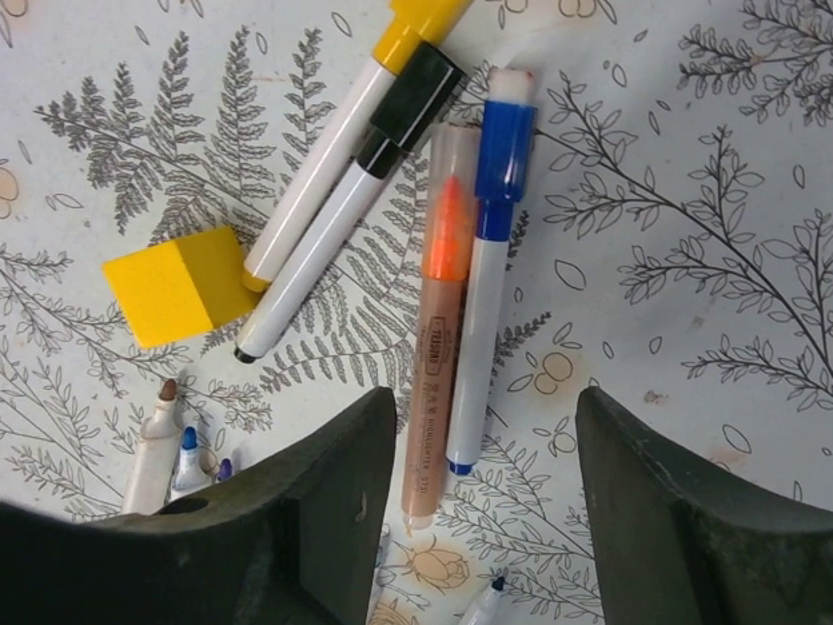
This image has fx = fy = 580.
[INFO] the translucent orange pen cap at (451, 203) length (centimeters): 4
[INFO] the yellow cube at (180, 293) distance from viewpoint (centimeters): 15
